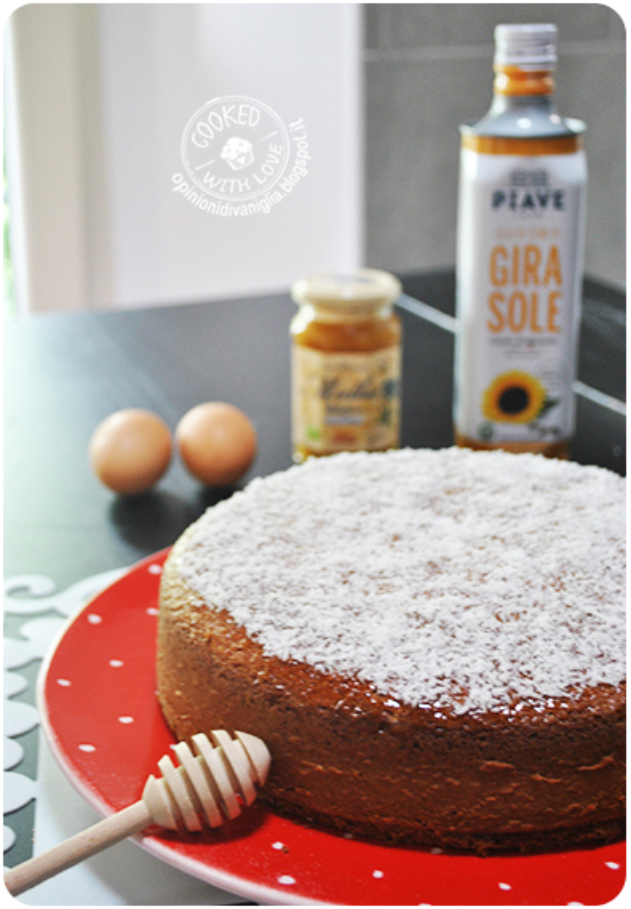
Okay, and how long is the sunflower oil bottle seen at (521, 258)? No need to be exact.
26 cm
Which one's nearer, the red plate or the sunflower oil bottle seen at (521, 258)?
the red plate
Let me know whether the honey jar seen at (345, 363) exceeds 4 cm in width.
yes
